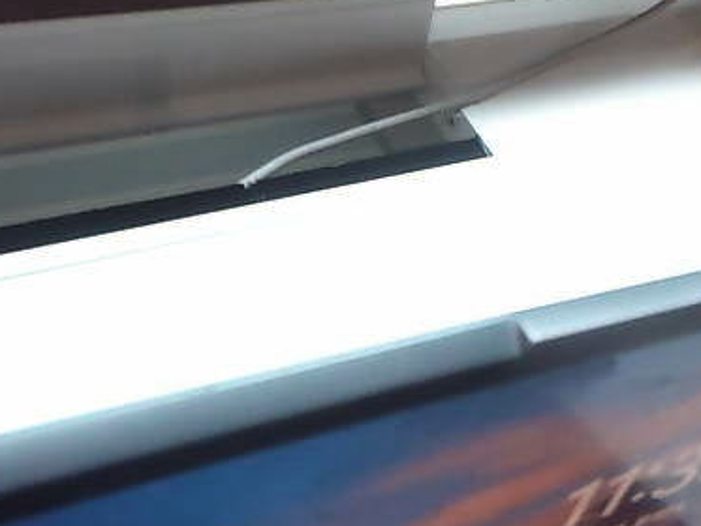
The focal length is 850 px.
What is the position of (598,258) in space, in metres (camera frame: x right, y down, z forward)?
(0.140, -0.003, 0.487)

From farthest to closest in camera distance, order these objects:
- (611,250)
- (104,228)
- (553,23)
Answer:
(553,23), (611,250), (104,228)

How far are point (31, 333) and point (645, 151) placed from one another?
0.394 m

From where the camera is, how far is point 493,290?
453 millimetres

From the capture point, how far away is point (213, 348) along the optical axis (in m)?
0.390

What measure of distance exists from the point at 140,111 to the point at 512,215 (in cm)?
21.9

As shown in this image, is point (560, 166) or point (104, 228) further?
point (560, 166)

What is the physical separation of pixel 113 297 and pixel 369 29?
23.6cm

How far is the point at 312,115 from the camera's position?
507 mm

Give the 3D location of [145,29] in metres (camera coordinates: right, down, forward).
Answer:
(-0.107, -0.122, 0.442)

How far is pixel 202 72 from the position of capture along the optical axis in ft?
1.573

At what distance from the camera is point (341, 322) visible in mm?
417

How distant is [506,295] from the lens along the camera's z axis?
45.4cm

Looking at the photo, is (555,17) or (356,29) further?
(555,17)

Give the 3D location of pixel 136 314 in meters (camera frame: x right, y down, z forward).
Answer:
(-0.099, 0.024, 0.390)

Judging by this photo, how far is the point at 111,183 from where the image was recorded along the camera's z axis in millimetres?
437

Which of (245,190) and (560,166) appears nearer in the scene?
(245,190)

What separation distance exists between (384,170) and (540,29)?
0.679ft

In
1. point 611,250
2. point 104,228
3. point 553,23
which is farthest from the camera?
point 553,23

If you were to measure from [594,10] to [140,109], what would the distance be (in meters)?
0.358

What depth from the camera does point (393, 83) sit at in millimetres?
543

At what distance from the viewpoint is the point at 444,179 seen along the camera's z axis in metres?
0.498

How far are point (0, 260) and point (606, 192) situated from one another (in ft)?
1.136
